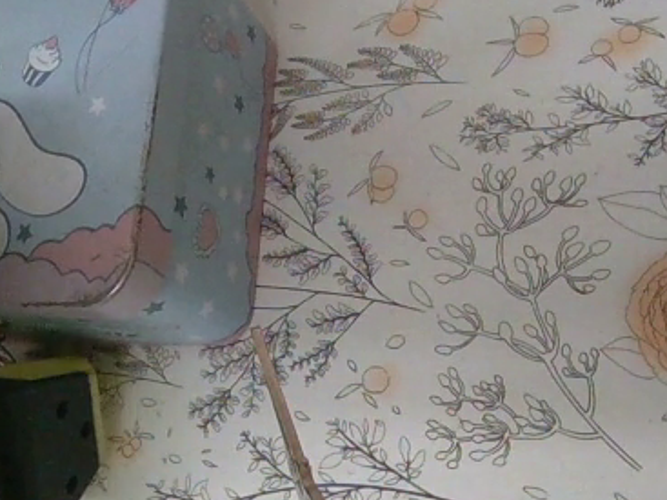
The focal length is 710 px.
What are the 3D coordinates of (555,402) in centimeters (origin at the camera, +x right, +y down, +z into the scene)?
(6.5, 4.5, 20.7)

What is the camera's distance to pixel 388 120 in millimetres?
254

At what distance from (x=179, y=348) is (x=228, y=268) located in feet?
0.145

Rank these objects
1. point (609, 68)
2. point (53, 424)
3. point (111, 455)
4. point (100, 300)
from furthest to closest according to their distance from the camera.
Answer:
point (111, 455)
point (609, 68)
point (53, 424)
point (100, 300)

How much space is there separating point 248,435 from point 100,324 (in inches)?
2.53

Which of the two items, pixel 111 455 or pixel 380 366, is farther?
pixel 111 455

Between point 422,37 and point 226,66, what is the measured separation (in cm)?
7.3

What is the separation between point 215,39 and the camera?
226 mm

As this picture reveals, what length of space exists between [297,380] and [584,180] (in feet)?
0.370

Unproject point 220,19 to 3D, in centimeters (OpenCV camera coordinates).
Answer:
(-3.6, -7.4, 23.0)

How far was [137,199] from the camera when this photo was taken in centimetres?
18.6

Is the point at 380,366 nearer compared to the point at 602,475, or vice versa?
the point at 602,475

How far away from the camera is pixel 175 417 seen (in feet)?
0.822

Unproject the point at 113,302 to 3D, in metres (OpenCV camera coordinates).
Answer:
(-0.057, 0.014, 0.184)

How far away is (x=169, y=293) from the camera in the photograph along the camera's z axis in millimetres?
199

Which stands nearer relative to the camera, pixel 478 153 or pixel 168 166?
pixel 168 166

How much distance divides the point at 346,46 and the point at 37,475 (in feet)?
0.597

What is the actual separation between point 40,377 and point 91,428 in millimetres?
28

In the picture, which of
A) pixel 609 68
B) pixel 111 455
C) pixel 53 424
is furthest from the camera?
pixel 111 455

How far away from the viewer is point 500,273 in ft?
0.735

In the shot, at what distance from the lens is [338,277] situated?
0.799ft

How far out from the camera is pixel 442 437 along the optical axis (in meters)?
0.216

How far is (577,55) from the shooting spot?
9.28 inches
